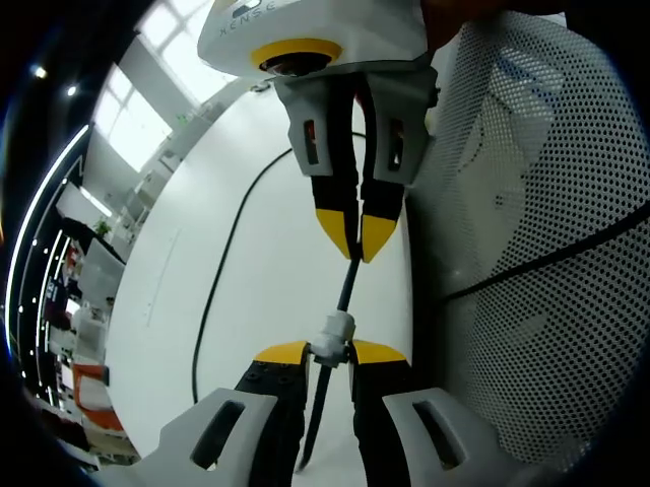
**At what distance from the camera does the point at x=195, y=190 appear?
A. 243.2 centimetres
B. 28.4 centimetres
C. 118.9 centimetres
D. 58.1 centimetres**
D

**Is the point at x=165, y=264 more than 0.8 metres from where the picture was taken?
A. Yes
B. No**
B

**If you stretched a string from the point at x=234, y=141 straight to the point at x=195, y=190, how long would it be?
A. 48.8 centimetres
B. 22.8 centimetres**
B

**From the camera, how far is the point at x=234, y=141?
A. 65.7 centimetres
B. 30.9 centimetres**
A

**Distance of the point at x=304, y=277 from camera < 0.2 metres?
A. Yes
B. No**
B

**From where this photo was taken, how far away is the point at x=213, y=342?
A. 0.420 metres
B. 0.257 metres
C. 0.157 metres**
B

